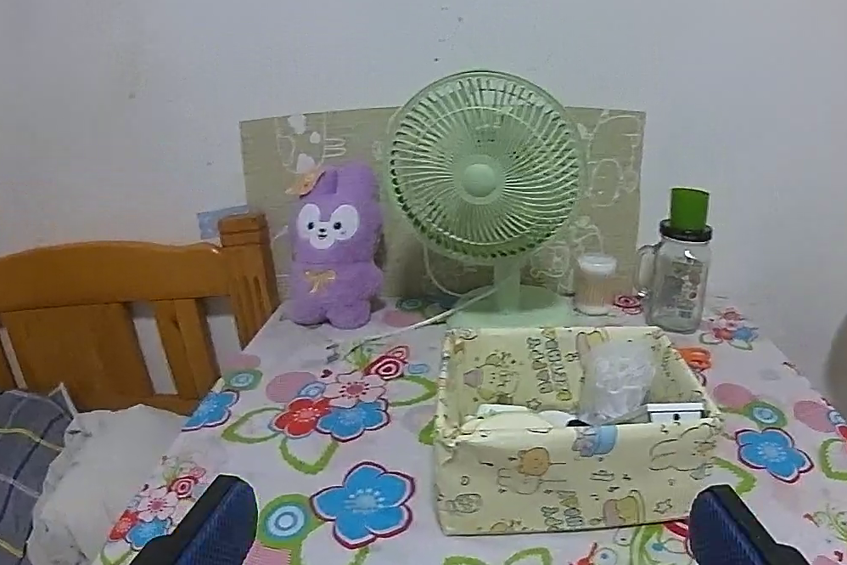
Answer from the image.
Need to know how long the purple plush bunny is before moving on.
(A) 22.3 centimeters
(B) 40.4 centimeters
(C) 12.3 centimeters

A

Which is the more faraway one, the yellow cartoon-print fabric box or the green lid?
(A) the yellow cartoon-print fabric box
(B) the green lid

B

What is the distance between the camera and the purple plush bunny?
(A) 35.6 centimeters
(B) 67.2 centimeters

B

